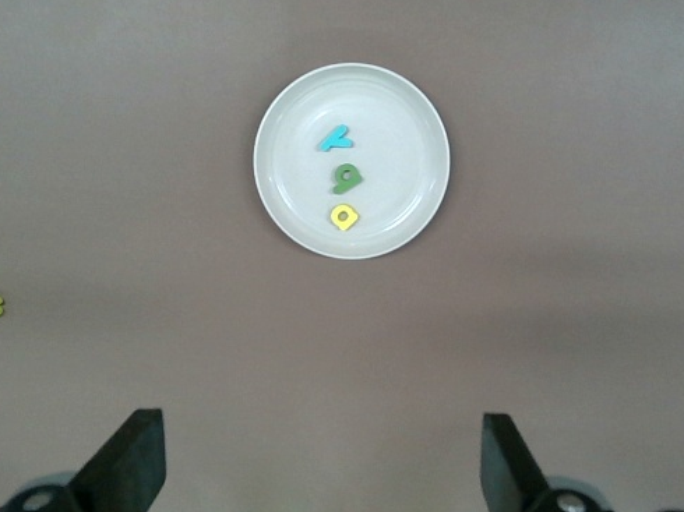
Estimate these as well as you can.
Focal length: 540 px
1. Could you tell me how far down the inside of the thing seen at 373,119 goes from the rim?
1.9 centimeters
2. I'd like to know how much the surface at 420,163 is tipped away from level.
22 degrees
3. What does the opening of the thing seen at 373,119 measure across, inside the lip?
18.6 centimeters
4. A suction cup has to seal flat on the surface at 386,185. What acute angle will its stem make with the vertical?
1 degree
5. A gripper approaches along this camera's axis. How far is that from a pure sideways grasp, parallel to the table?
75 degrees
